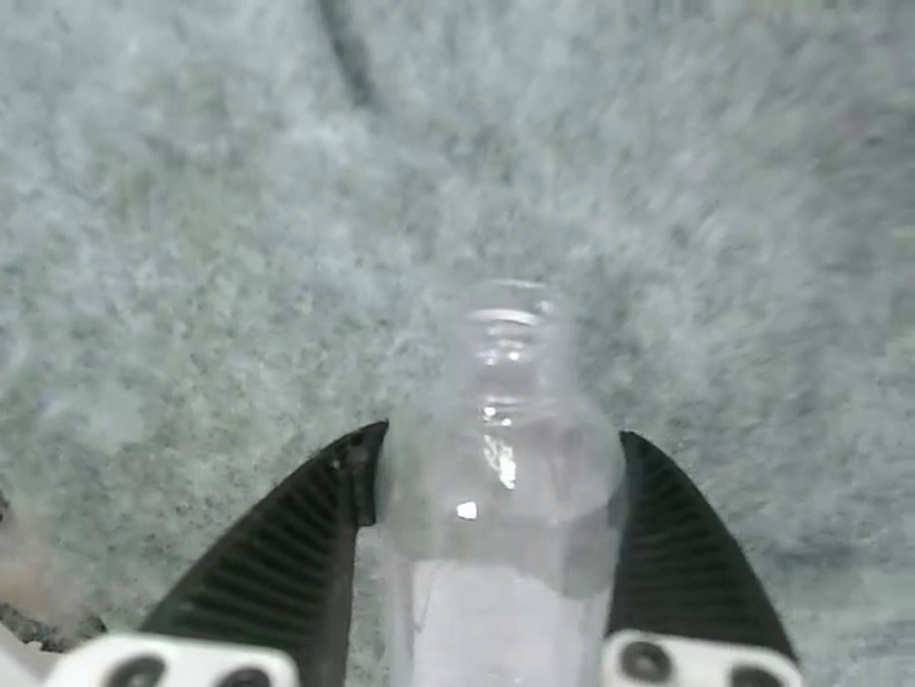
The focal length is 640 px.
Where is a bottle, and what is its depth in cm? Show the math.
Location: (501, 451)
Edge pixels: (376, 483), (622, 483)
Apparent span = 622 − 376 = 246 px
Actual span ≈ 4.5 cm
Distance = focal length × actual span ÷ apparent span = 640 × 4.5 ÷ 246 = 11.7 cm
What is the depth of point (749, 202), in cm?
11.1
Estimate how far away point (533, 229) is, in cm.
11.3
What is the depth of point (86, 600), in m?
0.151
